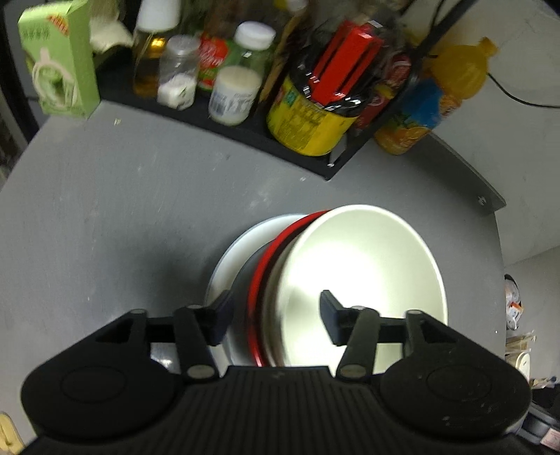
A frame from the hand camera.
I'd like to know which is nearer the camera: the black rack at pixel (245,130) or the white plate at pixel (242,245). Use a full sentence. Of the black rack at pixel (245,130) and the white plate at pixel (242,245), the shallower in depth is the white plate.
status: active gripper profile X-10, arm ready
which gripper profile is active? The active gripper profile is X-10.
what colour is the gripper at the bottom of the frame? Black
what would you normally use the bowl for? Holding or serving food
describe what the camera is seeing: A black gripper is over a white bowl tipped on its side on a plate, on a grey table with a black rack of bottles and condiments behind.
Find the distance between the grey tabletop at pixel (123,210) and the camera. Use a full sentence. The camera depth at the grey tabletop at pixel (123,210) is 23.1 cm.
